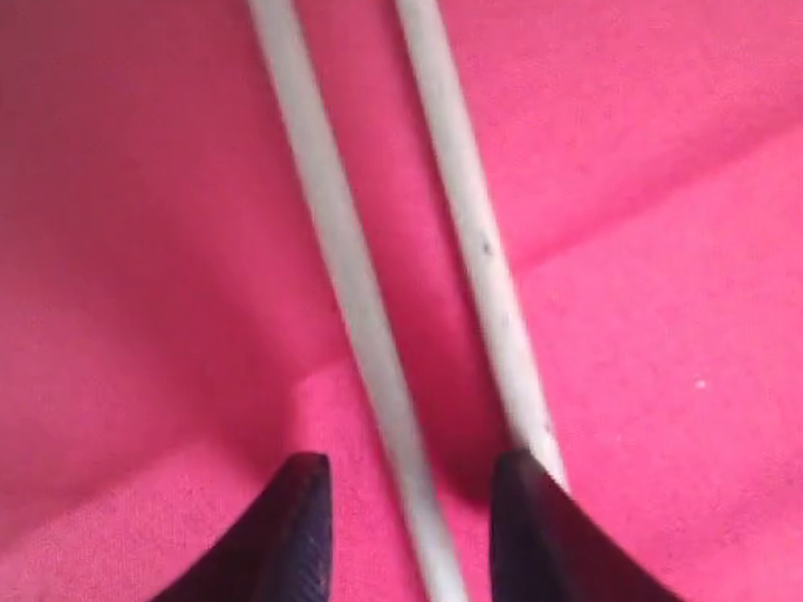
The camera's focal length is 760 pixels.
<question>distance left right from fingers to the red cloth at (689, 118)? Reply in plain English.</question>
<answer>My estimate is 1.6in to the right.</answer>
<question>Give me the range from the camera to the red cloth. Reply in plain English.</question>
<answer>The camera is 4.3in from the red cloth.</answer>
<question>Check the wrist cam and decide if the hand goes up or down to aim at the red cloth. Reply in plain English.</question>
<answer>Camera frame says up.</answer>
